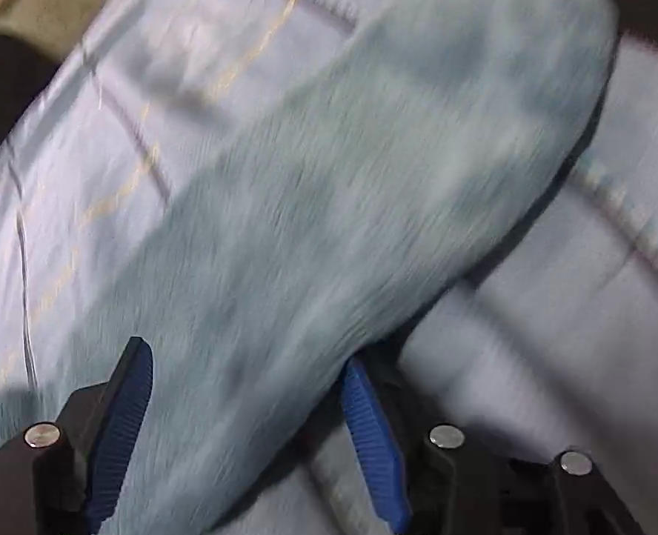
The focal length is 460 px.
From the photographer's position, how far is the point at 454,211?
11.8cm

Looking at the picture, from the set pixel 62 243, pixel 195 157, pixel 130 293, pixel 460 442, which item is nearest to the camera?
pixel 460 442

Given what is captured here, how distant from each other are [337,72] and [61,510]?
0.531 ft

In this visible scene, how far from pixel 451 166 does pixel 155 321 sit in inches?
4.78

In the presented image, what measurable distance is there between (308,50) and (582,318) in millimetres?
162

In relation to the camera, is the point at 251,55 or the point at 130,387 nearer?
the point at 130,387

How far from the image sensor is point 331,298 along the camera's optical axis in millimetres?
124

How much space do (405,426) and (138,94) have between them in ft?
0.951

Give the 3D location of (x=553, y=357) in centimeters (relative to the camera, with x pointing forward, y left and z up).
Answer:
(9.3, -5.2, -2.1)

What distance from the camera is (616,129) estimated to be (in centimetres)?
9.9

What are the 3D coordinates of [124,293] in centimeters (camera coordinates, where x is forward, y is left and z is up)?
(18.2, 8.7, -1.2)

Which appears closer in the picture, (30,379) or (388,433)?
(388,433)

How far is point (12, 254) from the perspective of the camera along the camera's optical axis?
345 mm

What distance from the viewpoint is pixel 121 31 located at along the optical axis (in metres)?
0.375

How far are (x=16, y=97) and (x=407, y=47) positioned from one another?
3.981 ft

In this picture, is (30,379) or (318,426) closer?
(318,426)

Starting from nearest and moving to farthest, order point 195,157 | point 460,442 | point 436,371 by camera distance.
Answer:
point 460,442 → point 436,371 → point 195,157

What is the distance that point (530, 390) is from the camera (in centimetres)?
9.4

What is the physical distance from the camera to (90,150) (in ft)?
1.009

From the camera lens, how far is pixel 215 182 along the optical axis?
0.551 ft

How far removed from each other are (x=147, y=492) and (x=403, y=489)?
4.30 inches

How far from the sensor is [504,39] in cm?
12.2

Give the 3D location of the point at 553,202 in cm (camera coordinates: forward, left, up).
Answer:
(10.5, -5.8, 1.5)
